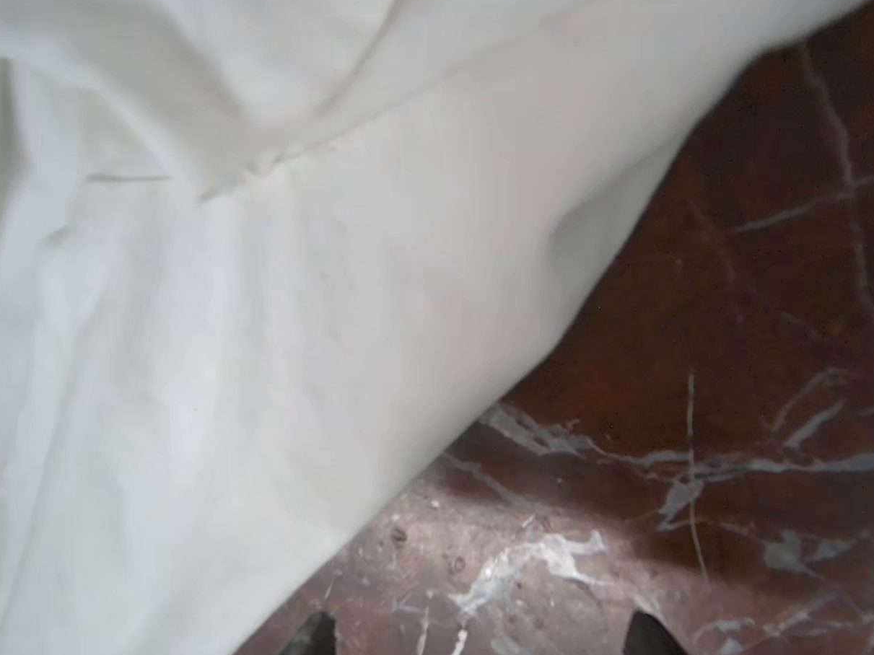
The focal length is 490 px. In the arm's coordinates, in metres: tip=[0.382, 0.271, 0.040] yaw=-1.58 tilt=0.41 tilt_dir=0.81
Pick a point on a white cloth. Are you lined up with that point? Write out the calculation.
White cloth: at (268, 111)
Going straight down, the gripper lands at: (502, 555)
Offset right in the picture ≈ -0.041 m
Offset up in the picture ≈ 0.093 m
Picture right, in the arm's axes = (cos(yaw), sin(yaw)) = (cos(-1.58), sin(-1.58)) = (-0.009, -1.000)
Picture up, in the arm's axes = (-sin(yaw), cos(yaw)) = (1.000, -0.009)
Move = offset right * picture right + offset up * picture up = -0.041 * (-0.009, -1.000) + 0.093 * (1.000, -0.009) = (0.093, 0.040) m
New position = tip + move = (0.382, 0.271) + (0.093, 0.040) = (0.475, 0.311) m
Distance to move = sqrt(0.093^2 + 0.040^2) = 0.101 m
Lined up (within 0.02 m)? 0.101 >= 0.02, so no
